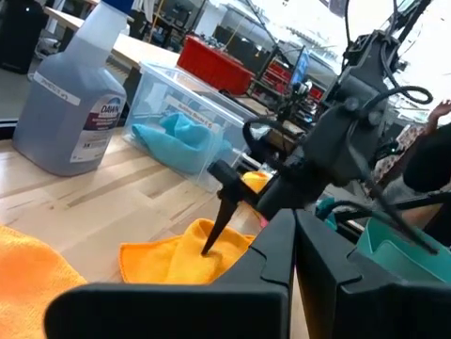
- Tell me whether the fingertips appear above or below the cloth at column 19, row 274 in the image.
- Above.
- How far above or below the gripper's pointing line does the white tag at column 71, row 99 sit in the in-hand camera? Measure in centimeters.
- Up: 1.5 centimetres.
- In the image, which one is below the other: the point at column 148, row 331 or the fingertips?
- The point at column 148, row 331.
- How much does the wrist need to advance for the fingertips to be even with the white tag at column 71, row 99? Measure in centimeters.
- 26.5 centimetres.
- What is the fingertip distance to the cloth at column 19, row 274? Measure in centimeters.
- 25.4 centimetres.
